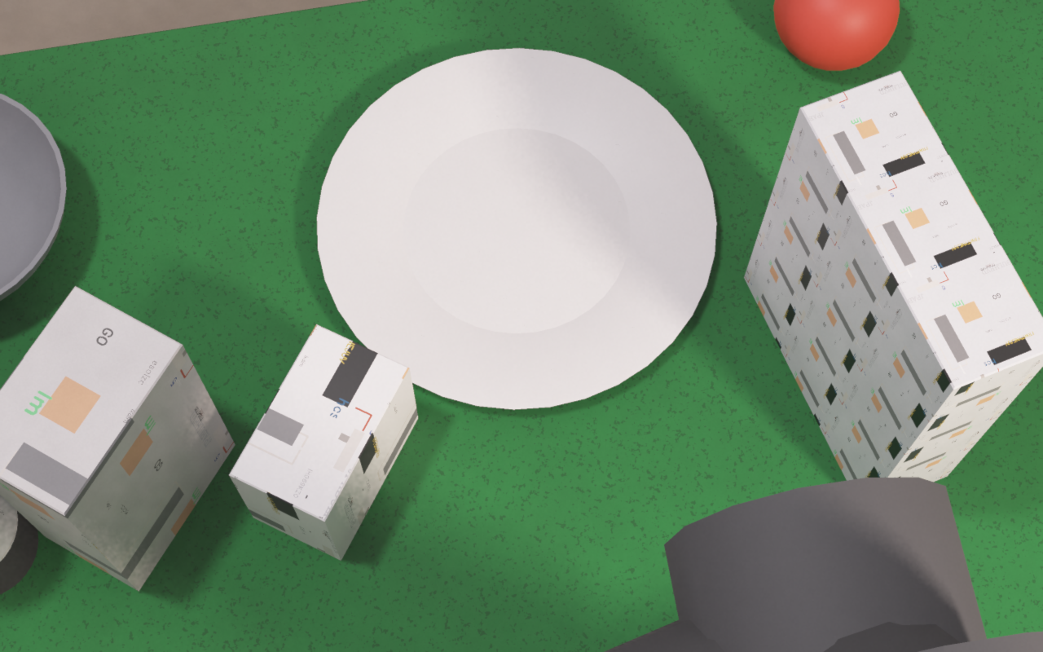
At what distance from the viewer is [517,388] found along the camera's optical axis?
0.90 meters

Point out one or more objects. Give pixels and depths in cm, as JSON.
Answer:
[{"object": "plate", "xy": [517, 228], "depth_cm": 94.9}]

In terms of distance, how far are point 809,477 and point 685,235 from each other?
0.521ft

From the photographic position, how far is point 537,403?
897 mm

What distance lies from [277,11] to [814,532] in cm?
105.0

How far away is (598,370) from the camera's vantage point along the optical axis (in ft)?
2.97

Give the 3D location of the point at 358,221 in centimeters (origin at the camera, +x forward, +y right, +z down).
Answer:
(94.2, -9.6, -6.2)

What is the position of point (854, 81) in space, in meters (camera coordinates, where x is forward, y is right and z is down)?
(0.993, 0.207, -0.152)

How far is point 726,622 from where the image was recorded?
19.35 inches

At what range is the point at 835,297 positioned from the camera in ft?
2.64

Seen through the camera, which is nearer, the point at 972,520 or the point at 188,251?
the point at 972,520

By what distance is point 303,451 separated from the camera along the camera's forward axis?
0.81m

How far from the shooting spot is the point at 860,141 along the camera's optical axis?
0.75 meters

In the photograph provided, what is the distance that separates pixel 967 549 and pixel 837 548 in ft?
1.41

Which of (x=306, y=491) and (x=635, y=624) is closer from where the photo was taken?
(x=306, y=491)

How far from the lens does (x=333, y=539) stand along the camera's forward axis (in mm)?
836

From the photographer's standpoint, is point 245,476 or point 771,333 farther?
point 771,333

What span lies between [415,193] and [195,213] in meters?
0.13
